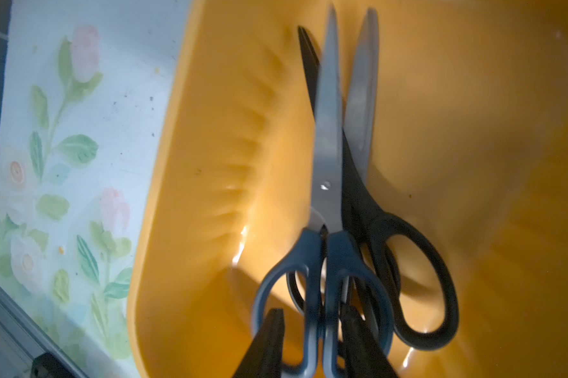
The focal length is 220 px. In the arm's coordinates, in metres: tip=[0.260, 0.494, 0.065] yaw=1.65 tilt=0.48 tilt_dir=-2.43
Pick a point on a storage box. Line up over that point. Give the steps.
Storage box: at (229, 160)
Spot straight below the gripper: (308, 316)
Gap right in the picture ~ -0.053 m
Gap up in the picture ~ 0.065 m
Picture right, in the arm's axes = (cos(yaw), sin(yaw)) = (cos(1.65), sin(1.65)) = (-0.079, 0.997)
Picture up, in the arm's axes = (-sin(yaw), cos(yaw)) = (-0.997, -0.079)
Move = gap right * picture right + gap up * picture up = -0.053 * (-0.079, 0.997) + 0.065 * (-0.997, -0.079) = (-0.061, -0.058) m
Target = tip + move = (0.260, 0.494) + (-0.061, -0.058) = (0.199, 0.436) m
Distance to move = sqrt((-0.061)**2 + (-0.058)**2) = 0.084 m
Lined up before moving (within 0.02 m)? 0.084 >= 0.02, so no
